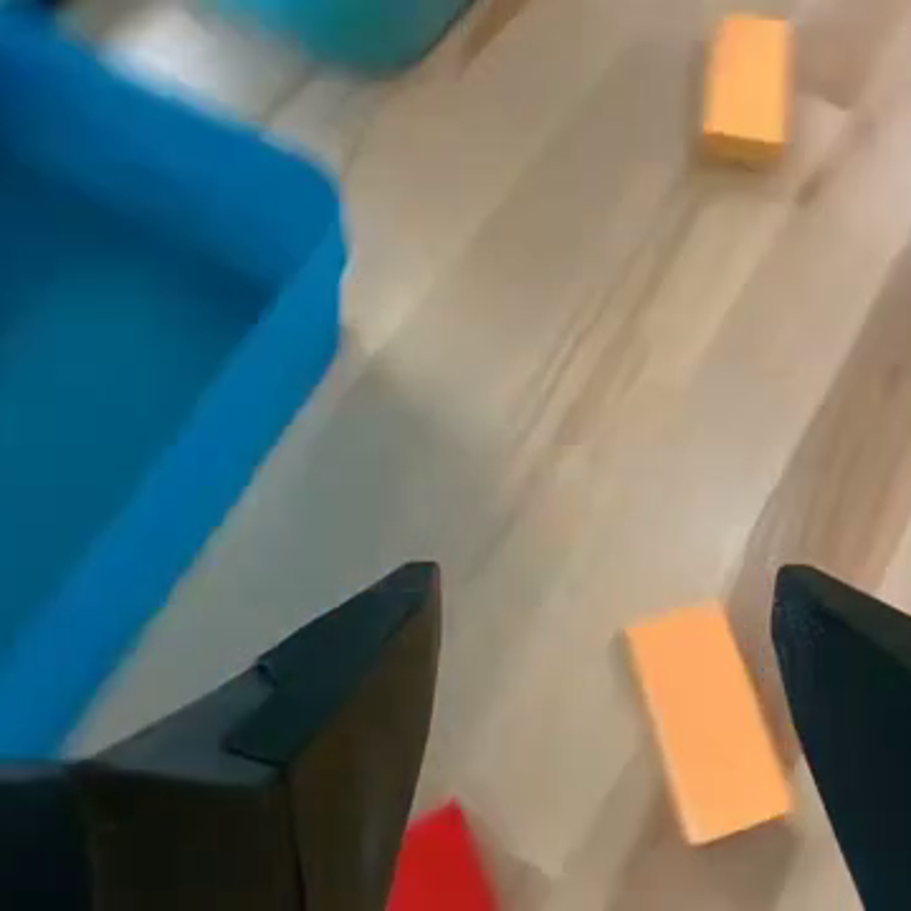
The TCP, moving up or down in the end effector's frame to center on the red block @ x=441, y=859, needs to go 12.0 centimeters down.
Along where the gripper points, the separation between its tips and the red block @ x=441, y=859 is 7.3 centimeters.
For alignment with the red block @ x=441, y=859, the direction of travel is left.
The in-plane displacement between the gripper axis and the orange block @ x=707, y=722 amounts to 3.5 centimeters to the right and 9.4 centimeters down.
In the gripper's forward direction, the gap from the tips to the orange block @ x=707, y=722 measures 9.8 centimeters.
